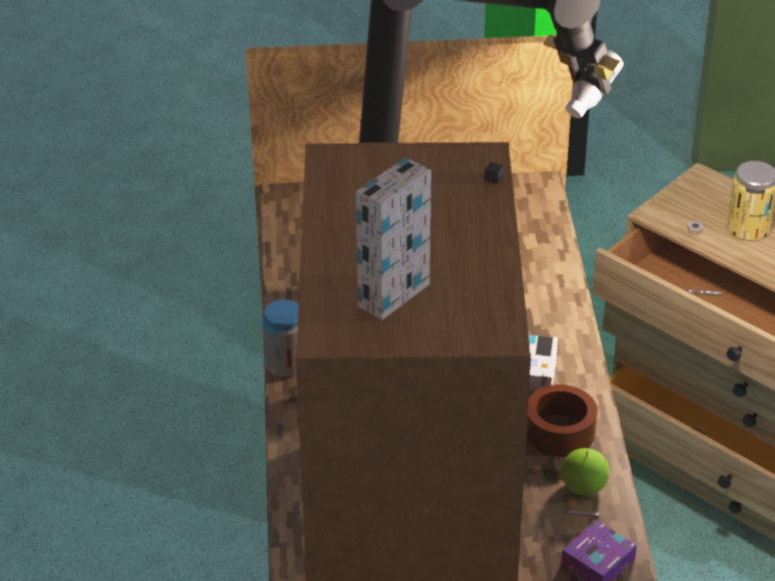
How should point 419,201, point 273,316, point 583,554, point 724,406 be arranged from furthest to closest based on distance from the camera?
point 724,406
point 273,316
point 583,554
point 419,201

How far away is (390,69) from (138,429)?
156.8 cm

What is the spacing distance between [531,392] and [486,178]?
55.3 cm

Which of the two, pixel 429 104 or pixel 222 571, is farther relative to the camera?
pixel 222 571

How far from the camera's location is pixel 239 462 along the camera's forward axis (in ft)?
12.90

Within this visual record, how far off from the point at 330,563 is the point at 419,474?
7.42 inches

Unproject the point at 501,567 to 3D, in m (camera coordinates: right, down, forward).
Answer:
(0.142, 0.346, 2.293)

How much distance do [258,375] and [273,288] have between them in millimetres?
1156

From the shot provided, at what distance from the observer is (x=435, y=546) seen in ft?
7.44

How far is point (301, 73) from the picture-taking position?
3.09 m

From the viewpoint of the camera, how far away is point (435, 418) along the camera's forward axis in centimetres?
212.9

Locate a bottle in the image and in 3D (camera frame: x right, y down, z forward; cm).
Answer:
(587, 89), at (31.3, -31.5, 288.2)

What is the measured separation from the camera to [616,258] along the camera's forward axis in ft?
11.48

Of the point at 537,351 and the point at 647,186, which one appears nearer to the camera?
the point at 537,351

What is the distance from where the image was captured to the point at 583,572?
2.52 m

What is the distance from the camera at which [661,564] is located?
12.153 ft

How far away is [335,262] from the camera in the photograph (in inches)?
86.64

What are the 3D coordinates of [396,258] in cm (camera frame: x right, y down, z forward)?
(1.0, -3.7, 208.5)
